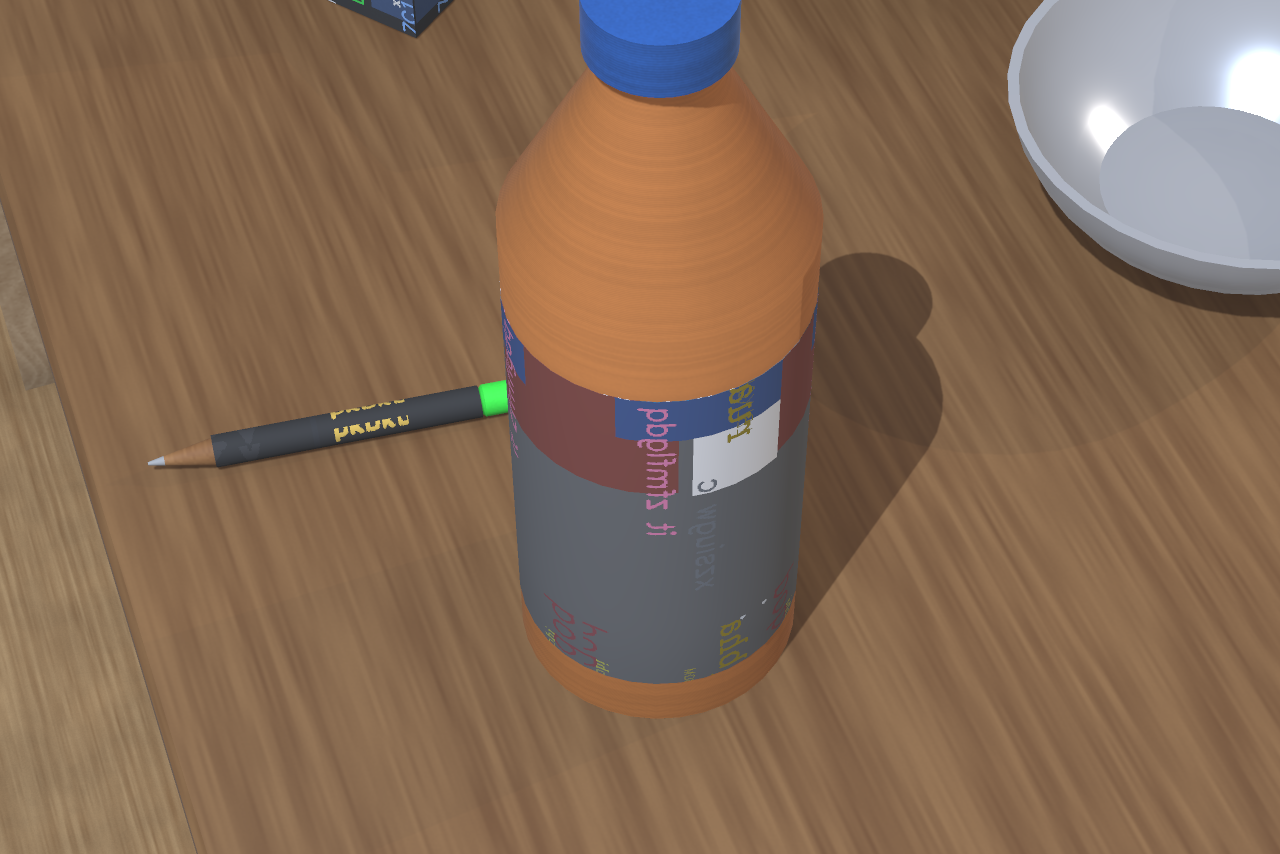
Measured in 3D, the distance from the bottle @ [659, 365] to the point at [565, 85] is 9.9 inches.
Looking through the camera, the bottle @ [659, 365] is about 19.9 inches away.
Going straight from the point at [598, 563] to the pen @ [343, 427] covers 4.5 inches.
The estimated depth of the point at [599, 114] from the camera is 19.1 inches.
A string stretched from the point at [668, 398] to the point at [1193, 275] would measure 7.7 inches.
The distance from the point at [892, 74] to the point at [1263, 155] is 4.2 inches.
